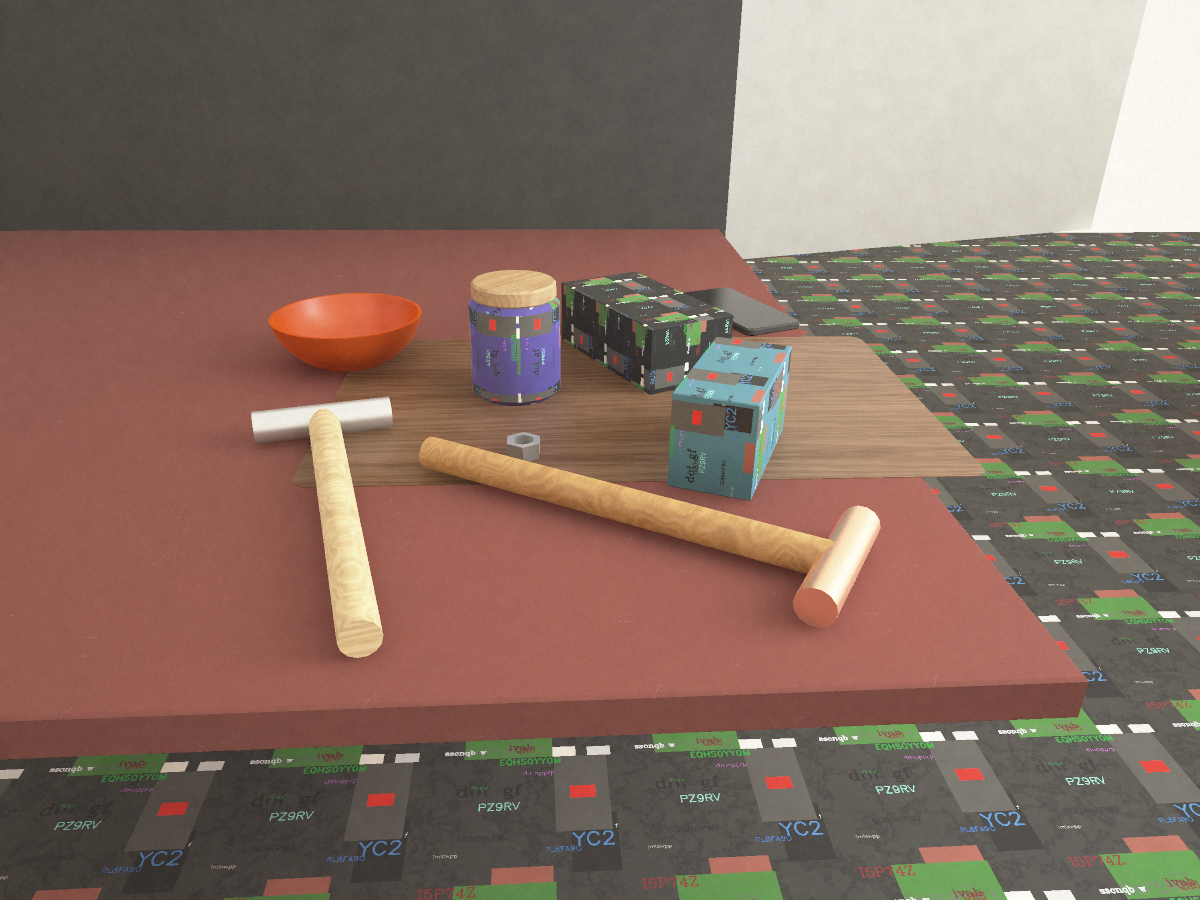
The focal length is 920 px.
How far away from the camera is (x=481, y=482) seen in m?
0.69

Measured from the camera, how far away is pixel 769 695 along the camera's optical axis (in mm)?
493

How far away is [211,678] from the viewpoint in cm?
49.5

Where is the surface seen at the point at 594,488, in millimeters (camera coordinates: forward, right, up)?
(641, -4, -27)

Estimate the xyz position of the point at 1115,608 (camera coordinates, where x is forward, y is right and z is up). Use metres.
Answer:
(2.055, 1.155, -0.355)

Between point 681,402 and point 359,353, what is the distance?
13.79 inches

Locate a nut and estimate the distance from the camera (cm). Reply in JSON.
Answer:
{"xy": [523, 446], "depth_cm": 72.3}

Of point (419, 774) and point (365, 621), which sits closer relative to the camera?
point (365, 621)

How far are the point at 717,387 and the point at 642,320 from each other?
0.20 m

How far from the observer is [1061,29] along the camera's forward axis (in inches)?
192.93

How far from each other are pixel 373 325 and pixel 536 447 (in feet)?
1.09

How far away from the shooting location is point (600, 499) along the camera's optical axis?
63.7cm

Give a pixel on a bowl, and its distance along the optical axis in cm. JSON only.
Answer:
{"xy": [346, 323], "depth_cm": 96.7}

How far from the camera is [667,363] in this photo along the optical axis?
851 millimetres

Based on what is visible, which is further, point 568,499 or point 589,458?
point 589,458

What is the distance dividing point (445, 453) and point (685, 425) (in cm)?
18.2

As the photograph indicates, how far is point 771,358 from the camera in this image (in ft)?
2.39

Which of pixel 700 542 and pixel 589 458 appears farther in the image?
pixel 589 458

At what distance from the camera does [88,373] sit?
34.96 inches
